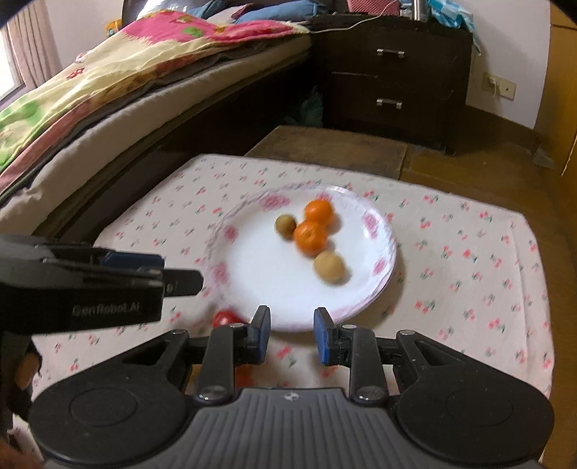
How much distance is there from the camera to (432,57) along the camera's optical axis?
61.5 centimetres

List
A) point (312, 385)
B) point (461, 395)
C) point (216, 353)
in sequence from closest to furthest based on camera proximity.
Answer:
point (461, 395) < point (216, 353) < point (312, 385)

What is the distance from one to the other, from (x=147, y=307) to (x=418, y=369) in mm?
115

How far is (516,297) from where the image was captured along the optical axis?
0.207 m

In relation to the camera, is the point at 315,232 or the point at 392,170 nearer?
the point at 315,232

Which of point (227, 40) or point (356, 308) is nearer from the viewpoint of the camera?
point (356, 308)

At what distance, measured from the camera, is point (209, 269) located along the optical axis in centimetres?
24.8

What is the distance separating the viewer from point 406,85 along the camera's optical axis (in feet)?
2.422

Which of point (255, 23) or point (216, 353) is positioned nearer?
point (216, 353)

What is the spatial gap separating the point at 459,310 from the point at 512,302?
0.071 meters

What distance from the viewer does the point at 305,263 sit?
0.891 feet

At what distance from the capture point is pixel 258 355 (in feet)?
0.320

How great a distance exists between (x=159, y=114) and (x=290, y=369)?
0.445 metres

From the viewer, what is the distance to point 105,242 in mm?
326

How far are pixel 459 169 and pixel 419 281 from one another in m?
0.810

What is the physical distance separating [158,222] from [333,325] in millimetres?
327

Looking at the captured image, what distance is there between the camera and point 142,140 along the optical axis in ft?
1.270

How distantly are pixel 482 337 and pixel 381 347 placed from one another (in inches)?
7.27

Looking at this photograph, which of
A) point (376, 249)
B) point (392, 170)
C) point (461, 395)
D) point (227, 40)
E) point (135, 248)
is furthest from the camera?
point (227, 40)

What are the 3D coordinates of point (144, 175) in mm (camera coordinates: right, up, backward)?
(-250, 129, -397)

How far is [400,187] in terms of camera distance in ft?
1.092

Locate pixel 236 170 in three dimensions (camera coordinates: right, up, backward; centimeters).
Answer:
(-8.8, 13.1, -41.7)

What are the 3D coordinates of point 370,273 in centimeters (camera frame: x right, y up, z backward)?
(7.4, -2.1, -24.3)
